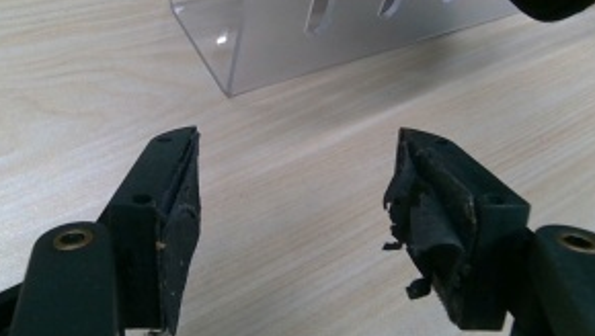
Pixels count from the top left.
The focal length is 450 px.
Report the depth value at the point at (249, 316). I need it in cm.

14.6 centimeters

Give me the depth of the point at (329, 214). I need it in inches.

6.9 inches

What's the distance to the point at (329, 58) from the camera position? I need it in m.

0.212 meters

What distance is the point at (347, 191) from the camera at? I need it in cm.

18.3 centimeters

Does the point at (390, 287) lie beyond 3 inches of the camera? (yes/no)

Yes

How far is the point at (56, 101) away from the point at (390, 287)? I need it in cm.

14.7 centimeters

